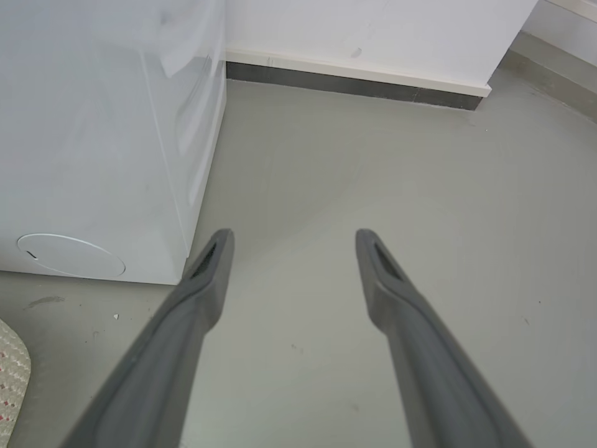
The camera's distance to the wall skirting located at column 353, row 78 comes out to 78.6 cm.
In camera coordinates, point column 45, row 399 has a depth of 32.9 cm.
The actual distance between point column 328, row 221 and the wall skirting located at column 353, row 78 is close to 44.7 cm.
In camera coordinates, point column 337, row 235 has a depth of 53.5 cm.
